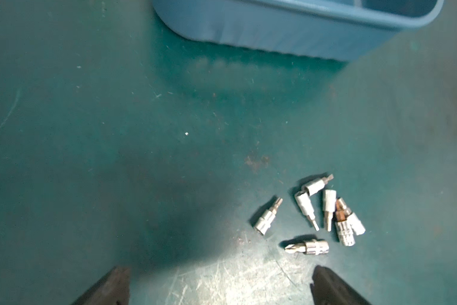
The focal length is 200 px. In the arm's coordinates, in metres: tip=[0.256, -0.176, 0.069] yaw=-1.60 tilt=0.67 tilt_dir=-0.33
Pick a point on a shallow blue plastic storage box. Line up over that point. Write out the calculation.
Shallow blue plastic storage box: pixel (326, 25)
Spot straight below the gripper: (205, 250)
Offset right in the picture ≈ 0.081 m
Offset up in the picture ≈ 0.151 m
Picture right, in the arm's axes = (cos(yaw), sin(yaw)) = (cos(-1.60), sin(-1.60)) = (-0.029, -1.000)
Picture up, in the arm's axes = (-sin(yaw), cos(yaw)) = (1.000, -0.029)
Move = offset right × picture right + offset up × picture up = 0.081 × (-0.029, -1.000) + 0.151 × (1.000, -0.029) = (0.149, -0.085) m
New position = tip + move = (0.256, -0.176) + (0.149, -0.085) = (0.405, -0.261) m
Distance to move = √(0.149² + (-0.085)²) = 0.172 m
Lined up before the move (within 0.02 m)? 0.172 ≥ 0.02, so no
